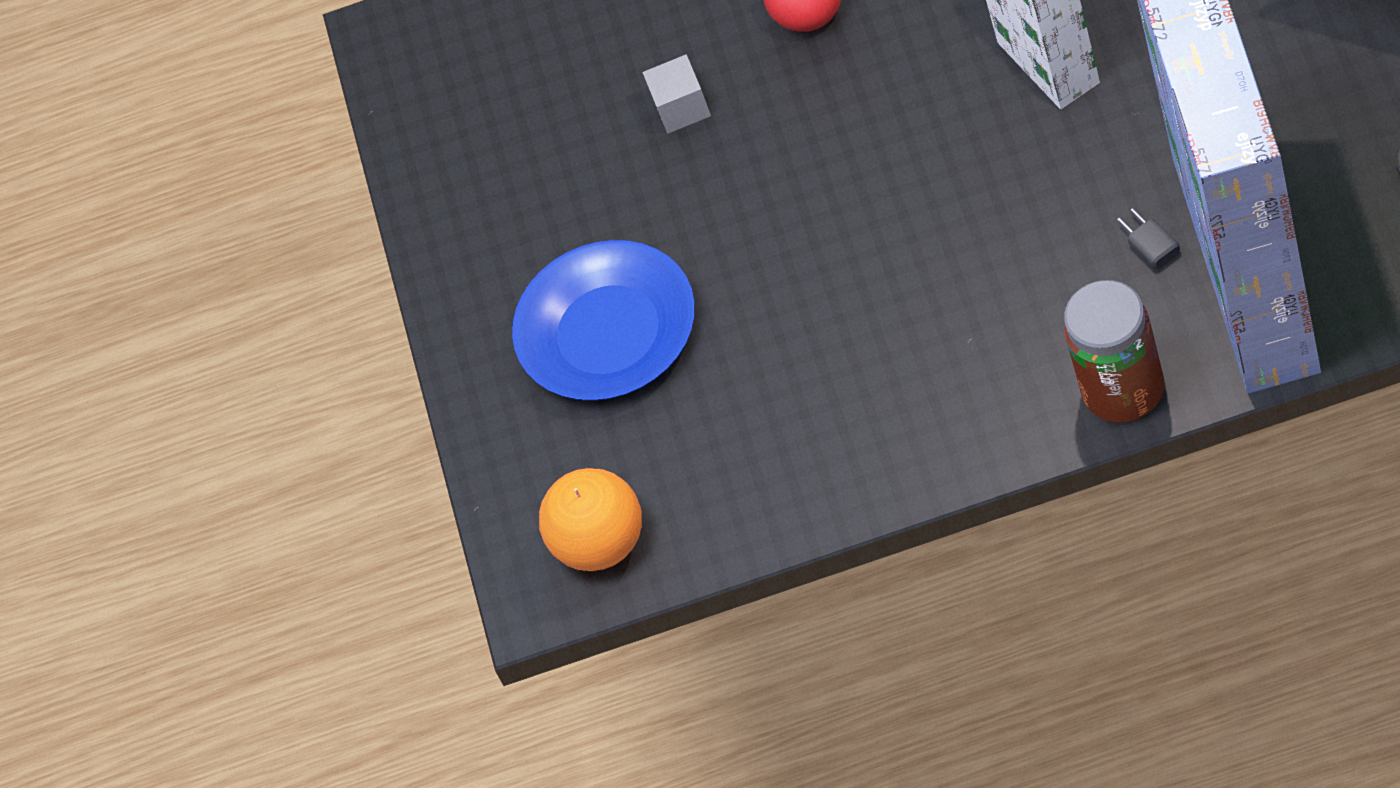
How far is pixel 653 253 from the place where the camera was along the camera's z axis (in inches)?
132.67

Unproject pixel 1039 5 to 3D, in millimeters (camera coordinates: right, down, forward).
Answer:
(257, -294, 3266)

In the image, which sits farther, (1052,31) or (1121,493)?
(1121,493)

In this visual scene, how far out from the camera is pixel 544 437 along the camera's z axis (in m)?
3.326

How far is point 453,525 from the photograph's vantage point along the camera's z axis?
4304 millimetres

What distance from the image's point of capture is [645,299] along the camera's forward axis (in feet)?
11.046

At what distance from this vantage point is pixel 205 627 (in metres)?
4.305

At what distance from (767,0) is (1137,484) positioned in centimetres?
89.7

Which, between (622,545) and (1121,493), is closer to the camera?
(622,545)

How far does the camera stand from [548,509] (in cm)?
321.6

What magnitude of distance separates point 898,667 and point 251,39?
109.3 centimetres

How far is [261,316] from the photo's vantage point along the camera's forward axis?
448.8 cm

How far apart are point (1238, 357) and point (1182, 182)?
0.165 meters

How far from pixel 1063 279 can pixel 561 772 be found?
3.390 feet

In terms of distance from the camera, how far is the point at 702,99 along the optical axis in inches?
135.00

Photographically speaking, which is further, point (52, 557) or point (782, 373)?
point (52, 557)

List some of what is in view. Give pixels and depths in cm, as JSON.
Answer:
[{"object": "box", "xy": [1232, 186], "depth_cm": 298.3}, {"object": "plate", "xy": [603, 319], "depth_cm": 336.6}]

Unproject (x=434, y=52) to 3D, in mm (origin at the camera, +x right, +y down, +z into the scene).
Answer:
(-218, -280, 3544)
